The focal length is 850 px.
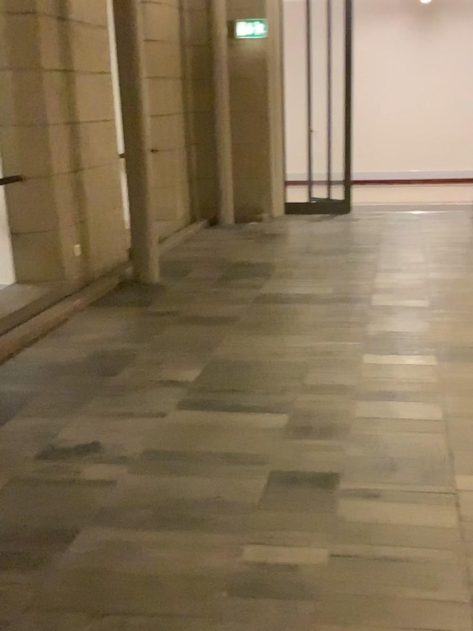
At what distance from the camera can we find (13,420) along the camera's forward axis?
13.6 feet

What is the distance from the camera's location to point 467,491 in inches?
127

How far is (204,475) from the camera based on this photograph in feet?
11.3

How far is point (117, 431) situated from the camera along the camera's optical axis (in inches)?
156

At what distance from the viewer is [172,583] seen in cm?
268

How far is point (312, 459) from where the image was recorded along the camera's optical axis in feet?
11.7

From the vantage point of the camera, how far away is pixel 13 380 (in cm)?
474

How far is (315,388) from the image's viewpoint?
14.6ft

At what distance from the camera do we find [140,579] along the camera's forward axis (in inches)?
107

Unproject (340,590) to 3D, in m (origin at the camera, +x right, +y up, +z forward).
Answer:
(0.32, -0.87, 2.60)
